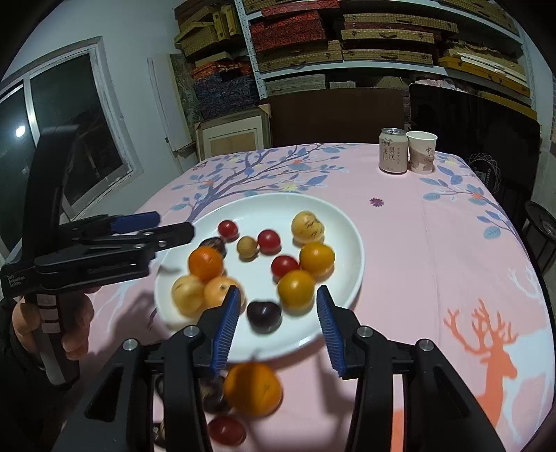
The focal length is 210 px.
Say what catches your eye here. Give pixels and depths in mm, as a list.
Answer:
- white plate [351, 243]: 237 mm
- can [392, 150]: 365 mm
- orange [251, 389]: 127 mm

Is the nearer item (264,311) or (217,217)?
(264,311)

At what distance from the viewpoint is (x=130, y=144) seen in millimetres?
1090

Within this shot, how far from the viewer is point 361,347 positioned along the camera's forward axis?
70mm

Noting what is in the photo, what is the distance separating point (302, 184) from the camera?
42.9cm

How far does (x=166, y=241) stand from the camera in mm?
150

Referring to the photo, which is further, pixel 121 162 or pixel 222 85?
pixel 222 85

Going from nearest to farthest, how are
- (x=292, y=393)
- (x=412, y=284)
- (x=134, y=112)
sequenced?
(x=292, y=393) < (x=412, y=284) < (x=134, y=112)

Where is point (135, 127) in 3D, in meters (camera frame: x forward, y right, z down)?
(1.065, -0.984, -0.748)

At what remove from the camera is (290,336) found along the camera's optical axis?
182 millimetres

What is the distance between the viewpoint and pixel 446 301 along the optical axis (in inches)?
6.75

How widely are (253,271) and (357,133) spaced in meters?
1.17

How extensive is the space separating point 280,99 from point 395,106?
27.59 inches

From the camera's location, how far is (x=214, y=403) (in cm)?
13.4

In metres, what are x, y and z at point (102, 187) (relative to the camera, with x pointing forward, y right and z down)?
(1.020, -1.164, -0.323)

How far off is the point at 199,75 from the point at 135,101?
1.894 ft

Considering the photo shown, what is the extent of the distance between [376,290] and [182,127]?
1.75 meters

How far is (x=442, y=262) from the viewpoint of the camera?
0.21 meters
